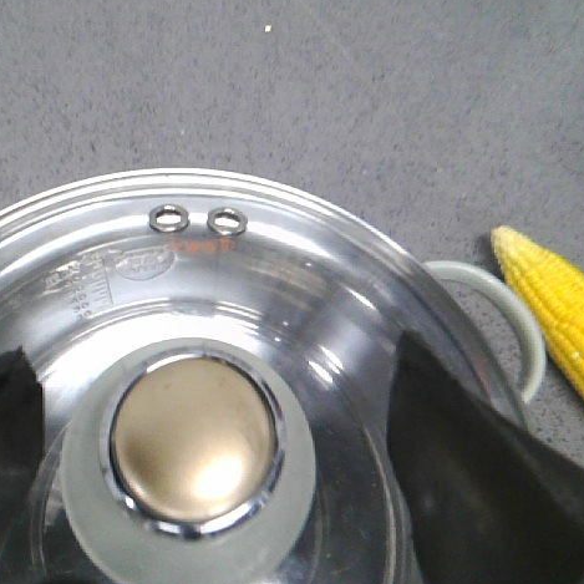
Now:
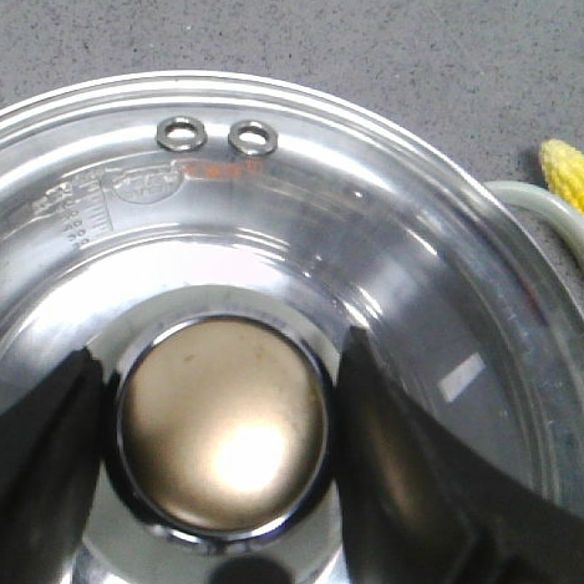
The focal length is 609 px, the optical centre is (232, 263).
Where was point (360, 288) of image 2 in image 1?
[322, 348]
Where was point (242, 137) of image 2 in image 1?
[218, 221]
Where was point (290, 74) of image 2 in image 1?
[271, 170]
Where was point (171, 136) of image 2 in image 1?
[160, 220]
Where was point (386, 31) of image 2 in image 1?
[355, 134]
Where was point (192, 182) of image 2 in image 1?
[181, 261]
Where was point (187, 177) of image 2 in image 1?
[177, 257]
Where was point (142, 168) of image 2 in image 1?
[139, 249]
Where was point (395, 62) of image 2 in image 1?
[363, 161]
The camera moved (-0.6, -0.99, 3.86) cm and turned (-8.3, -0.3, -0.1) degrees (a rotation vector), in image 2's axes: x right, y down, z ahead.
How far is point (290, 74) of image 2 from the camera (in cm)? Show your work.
In image 1: (271, 170)
Lens distortion: small
Corrected for the turn = (271, 170) rotated by (8.3, 0.3, 0.1) degrees = (276, 77)
Shift in x = 276 − 290 = -14 px
Pixels from centre = 276 − 232 = 44 px
Depth = (focal length × move right − pixels from centre × move ahead) ÷ shift = (609 × (-0.6) − 44 × 3.86) ÷ (-14) = (-365.4 − 169.84) ÷ (-14) = -535.24 ÷ (-14) = 38.2 cm
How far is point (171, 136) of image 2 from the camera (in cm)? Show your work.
In image 1: (160, 220)
Lens distortion: small
Corrected for the turn = (160, 220) rotated by (8.3, 0.3, 0.1) degrees = (162, 130)
Shift in x = 162 − 171 = -9 px, too small to triangulate
Estimated depth ≈ 20.9 cm
